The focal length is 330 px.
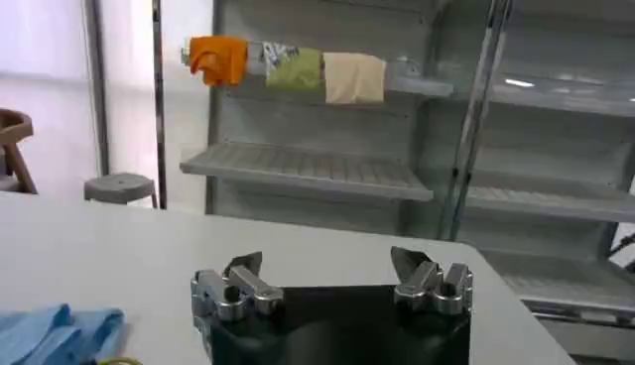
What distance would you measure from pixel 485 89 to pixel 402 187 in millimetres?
404

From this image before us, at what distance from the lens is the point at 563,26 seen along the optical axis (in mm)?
1282

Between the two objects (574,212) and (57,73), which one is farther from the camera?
(57,73)

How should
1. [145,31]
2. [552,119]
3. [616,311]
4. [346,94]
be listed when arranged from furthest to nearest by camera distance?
[145,31]
[552,119]
[616,311]
[346,94]

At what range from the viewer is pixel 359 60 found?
1.046 metres

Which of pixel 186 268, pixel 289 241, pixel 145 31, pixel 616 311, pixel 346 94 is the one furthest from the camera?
pixel 145 31

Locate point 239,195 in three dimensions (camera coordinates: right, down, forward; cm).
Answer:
(-38.4, 3.3, 154.5)

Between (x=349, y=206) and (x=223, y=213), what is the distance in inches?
23.64

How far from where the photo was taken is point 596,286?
1356 millimetres

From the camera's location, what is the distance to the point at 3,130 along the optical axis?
1.312 meters

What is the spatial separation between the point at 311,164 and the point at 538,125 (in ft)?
3.291

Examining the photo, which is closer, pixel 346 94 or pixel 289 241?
pixel 289 241

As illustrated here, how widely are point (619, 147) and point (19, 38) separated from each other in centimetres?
291.8

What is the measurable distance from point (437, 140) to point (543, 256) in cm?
78.3

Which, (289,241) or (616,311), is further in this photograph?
(616,311)

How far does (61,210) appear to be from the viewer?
1.913ft

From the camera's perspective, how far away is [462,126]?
3.276ft

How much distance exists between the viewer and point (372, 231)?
5.144 feet

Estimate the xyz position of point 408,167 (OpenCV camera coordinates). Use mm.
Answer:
(377, -94, 1427)

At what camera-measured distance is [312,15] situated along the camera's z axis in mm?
1345

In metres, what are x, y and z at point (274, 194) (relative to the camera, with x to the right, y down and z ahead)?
(-0.219, 0.028, 1.537)

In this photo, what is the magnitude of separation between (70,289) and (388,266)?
0.435m

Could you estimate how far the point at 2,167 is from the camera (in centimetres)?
141.2
